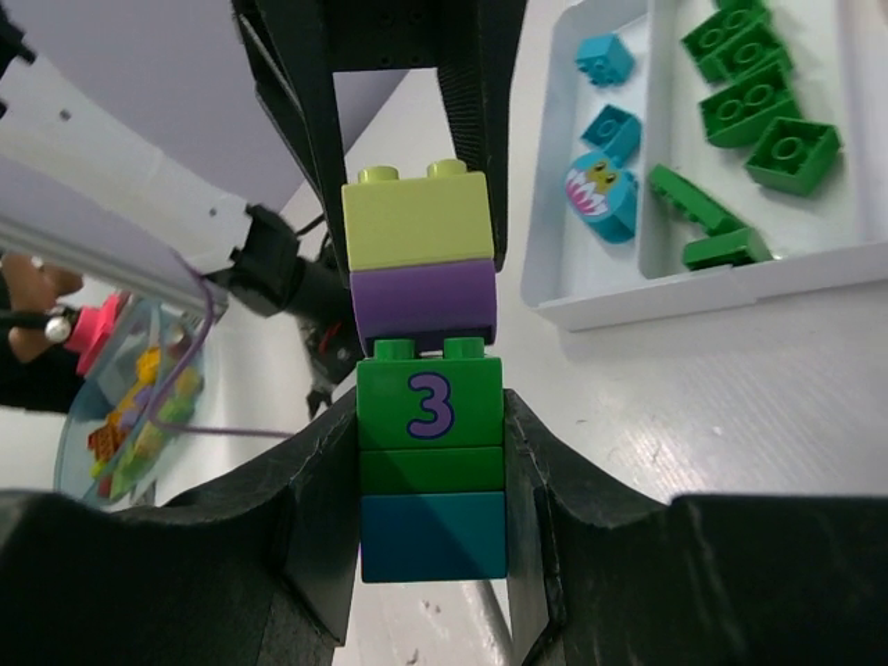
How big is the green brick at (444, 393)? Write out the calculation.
True span: about 3.2 cm
Endpoints: (356, 395), (501, 392)
Span in pixels = sqrt((501 - 356)^2 + (395 - 392)^2) = 145 px
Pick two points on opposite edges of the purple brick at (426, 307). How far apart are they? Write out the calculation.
True span: about 3.1 cm
Endpoints: (355, 315), (496, 301)
Span in pixels = sqrt((496 - 355)^2 + (315 - 301)^2) = 142 px
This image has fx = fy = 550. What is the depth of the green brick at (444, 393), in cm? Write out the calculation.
Depth = focal length * true span / span in pixels = 550 * 3.2 / 145 = 12.1 cm
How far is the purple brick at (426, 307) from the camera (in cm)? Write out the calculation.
Depth = focal length * true span / span in pixels = 550 * 3.1 / 142 = 12.0 cm
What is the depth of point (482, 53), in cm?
12.4
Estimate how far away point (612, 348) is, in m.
0.349
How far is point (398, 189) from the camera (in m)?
0.120
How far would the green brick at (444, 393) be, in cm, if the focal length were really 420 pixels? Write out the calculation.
Depth = focal length * true span / span in pixels = 420 * 3.2 / 145 = 9.3 cm
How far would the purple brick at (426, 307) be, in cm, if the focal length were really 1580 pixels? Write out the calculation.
Depth = focal length * true span / span in pixels = 1580 * 3.1 / 142 = 34.5 cm
